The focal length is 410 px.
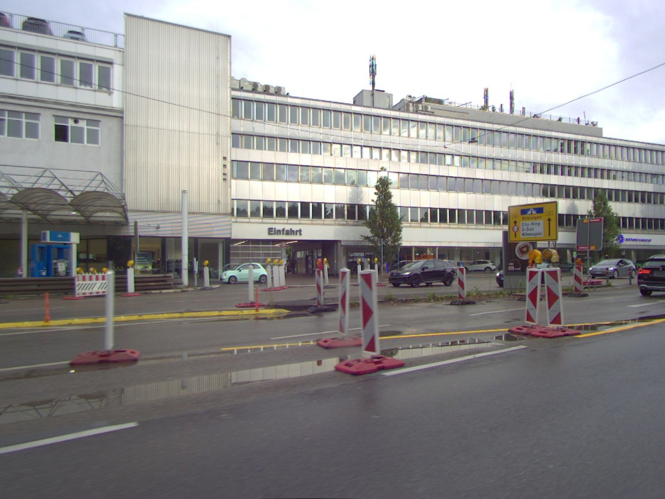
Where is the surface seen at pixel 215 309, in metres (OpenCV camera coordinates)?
(-3.17, 1.56, 10.93)

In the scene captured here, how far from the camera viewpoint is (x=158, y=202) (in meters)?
30.0

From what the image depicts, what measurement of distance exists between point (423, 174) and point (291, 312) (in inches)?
1541

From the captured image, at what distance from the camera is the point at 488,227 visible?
160ft

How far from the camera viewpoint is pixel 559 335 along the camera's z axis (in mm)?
7736

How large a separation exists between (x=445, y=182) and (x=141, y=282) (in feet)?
118

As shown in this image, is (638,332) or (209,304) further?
(209,304)

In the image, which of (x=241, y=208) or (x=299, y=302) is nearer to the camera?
(x=299, y=302)

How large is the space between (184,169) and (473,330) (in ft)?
91.3

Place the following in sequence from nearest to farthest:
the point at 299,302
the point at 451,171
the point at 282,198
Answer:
the point at 299,302 → the point at 282,198 → the point at 451,171

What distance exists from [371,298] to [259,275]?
83.4ft

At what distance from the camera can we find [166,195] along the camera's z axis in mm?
30263

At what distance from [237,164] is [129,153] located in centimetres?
1314

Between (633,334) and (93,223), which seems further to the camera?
(93,223)

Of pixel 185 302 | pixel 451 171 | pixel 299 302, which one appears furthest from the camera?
pixel 451 171

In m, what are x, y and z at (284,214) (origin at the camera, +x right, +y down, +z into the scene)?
(-4.68, -3.29, 39.84)

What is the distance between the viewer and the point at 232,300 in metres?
14.0

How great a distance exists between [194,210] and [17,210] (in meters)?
11.3

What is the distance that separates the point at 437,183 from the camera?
158 feet

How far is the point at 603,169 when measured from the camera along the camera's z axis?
62.5 m

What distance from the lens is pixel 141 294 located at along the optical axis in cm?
1676

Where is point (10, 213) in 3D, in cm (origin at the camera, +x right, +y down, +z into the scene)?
(-1993, -214, 2434)

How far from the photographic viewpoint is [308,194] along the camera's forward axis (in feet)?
133
